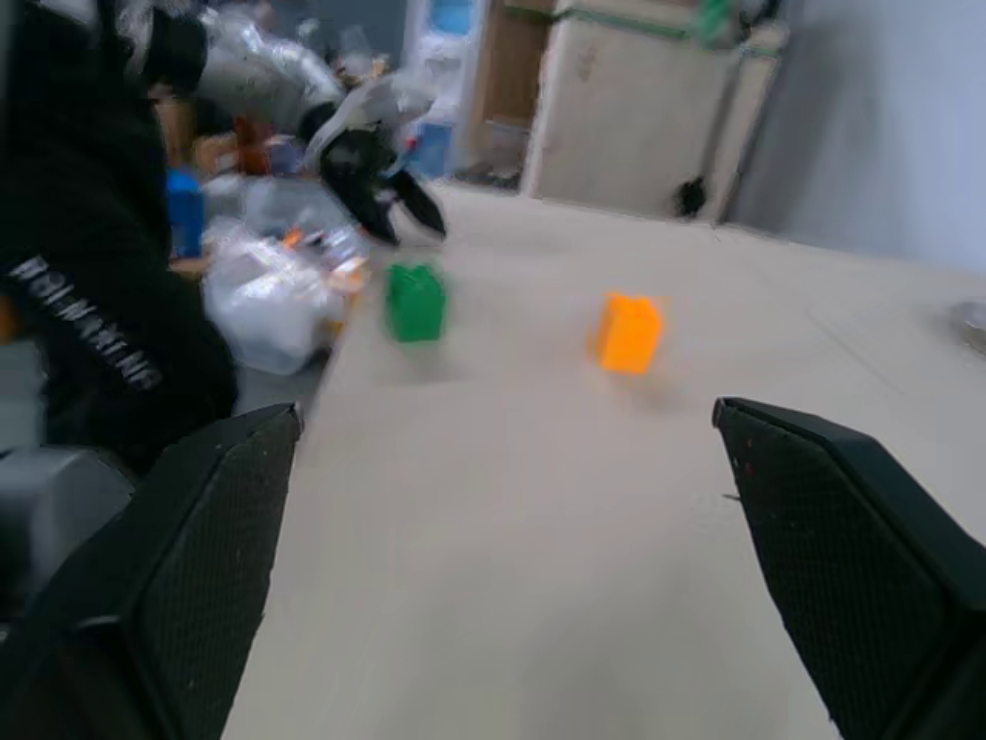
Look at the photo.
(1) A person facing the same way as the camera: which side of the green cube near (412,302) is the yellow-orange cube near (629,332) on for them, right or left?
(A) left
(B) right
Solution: B
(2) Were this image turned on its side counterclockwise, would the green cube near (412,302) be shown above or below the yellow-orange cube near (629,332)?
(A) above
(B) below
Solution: B
